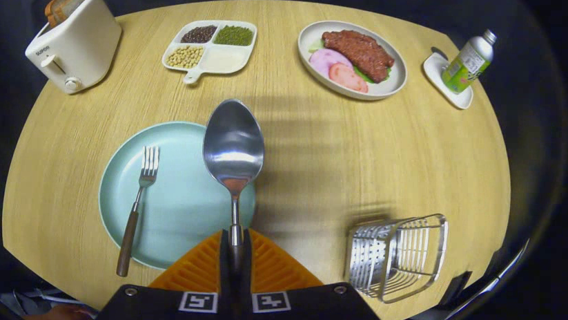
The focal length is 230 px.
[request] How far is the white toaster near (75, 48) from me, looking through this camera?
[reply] 21.6 centimeters
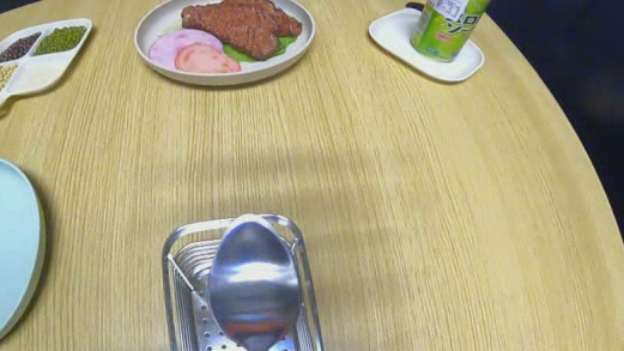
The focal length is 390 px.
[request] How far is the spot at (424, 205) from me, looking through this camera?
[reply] 34.9 centimeters
